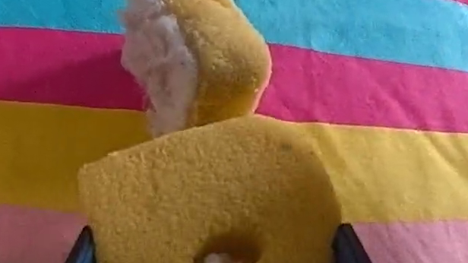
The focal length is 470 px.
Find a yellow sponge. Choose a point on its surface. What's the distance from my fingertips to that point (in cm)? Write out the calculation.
Where the fingertips would meet: at (215, 242), depth ≈ 13.1 cm
Yellow sponge: at (213, 225), depth ≈ 11.6 cm
Forward = object depth - fingertip depth = 11.6 - 13.1 = -1.5 cm
Right of the fingertips ≈ -0.1 cm
Down from the fingertips ≈ -0.8 cm
Straight-line distance = √(forward² + right² + down²) = √((-1.5)² + (-0.1)² + (-0.8)²) = 1.7 cm
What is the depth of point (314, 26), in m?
0.234
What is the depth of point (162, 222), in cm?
11.5
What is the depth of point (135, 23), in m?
0.165
